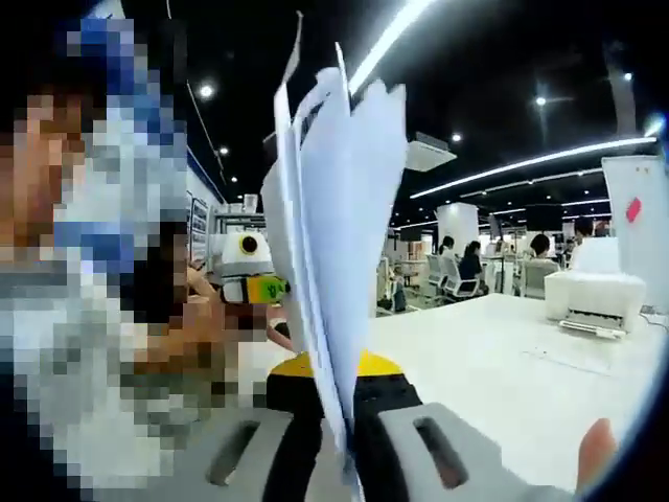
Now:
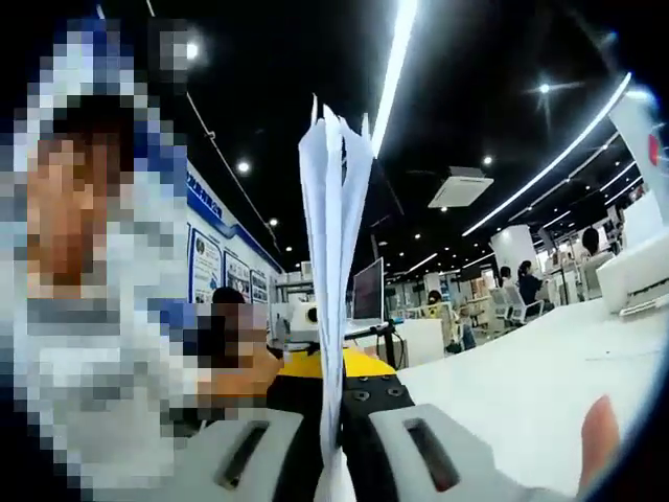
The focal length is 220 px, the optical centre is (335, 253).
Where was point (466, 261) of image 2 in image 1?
[407, 222]
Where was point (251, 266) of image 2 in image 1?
[194, 194]
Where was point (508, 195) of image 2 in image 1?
[466, 174]
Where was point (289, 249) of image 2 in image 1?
[234, 180]
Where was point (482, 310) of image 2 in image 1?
[416, 272]
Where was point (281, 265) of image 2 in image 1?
[224, 195]
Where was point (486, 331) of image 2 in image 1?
[417, 293]
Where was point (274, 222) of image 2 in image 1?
[224, 150]
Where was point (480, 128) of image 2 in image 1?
[460, 107]
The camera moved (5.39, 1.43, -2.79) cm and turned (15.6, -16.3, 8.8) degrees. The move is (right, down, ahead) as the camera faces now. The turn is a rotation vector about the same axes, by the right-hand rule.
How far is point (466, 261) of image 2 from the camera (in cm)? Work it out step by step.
Same point in image 1: (407, 222)
Lens distortion: too large to triangulate
Estimated depth ≈ 459.6 cm
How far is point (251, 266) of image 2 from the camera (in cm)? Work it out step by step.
Same point in image 1: (194, 194)
Lens distortion: too large to triangulate
Estimated depth ≈ 370.7 cm
